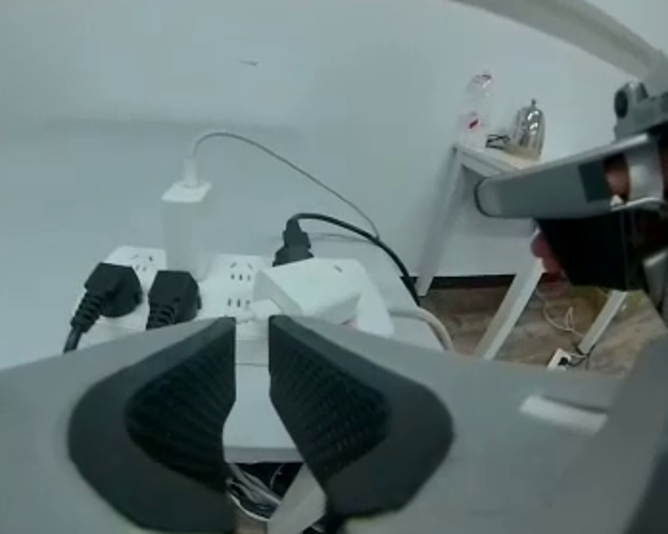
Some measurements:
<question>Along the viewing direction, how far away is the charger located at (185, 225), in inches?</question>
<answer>7.2</answer>
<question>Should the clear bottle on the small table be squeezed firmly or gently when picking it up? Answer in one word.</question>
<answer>Gently</answer>
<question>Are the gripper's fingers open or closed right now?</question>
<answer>The gripper is nearly closed, with just a narrow gap between its fingertips.</answer>
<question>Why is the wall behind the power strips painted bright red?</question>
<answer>The wall isn't red; it's a plain pale white or grey.</answer>
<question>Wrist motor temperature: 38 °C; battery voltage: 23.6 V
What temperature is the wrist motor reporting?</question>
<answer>The wrist motor is reporting 38 °C.</answer>
